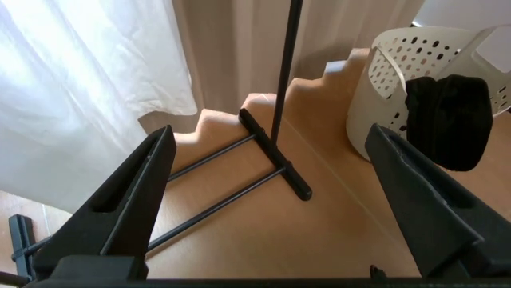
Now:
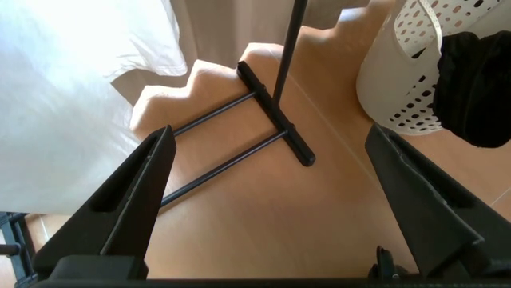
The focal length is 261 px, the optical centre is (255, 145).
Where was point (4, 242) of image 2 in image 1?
[16, 272]
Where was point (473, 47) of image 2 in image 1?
[431, 87]
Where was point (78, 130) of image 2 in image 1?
[116, 146]
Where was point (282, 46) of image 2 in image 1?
[276, 93]
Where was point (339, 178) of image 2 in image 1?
[336, 211]
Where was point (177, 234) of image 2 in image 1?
[182, 267]
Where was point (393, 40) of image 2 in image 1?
[369, 85]
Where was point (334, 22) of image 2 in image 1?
[321, 73]
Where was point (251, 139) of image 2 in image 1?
[252, 176]
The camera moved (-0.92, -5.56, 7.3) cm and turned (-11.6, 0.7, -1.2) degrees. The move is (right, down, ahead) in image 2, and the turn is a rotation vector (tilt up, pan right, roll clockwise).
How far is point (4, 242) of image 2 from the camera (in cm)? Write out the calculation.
In image 1: (16, 272)
Lens distortion: too large to triangulate
Estimated depth ≈ 62.0 cm
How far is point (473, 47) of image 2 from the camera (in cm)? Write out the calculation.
In image 1: (431, 87)
Lens distortion: small
With the camera's turn undone = (431, 87) rotated by (11.6, -0.7, 1.2) degrees = (440, 33)
Parallax in x = 440 - 473 = -33 px
Pixels from centre = 440 - 255 = 185 px
Depth = (focal length × move right - pixels from centre × move ahead) / parallax = (261 × (-0.92) - 185 × 7.3) / (-33) = (-240.12 - 1350.5) / (-33) = -1590.62 / (-33) = 48.2 cm
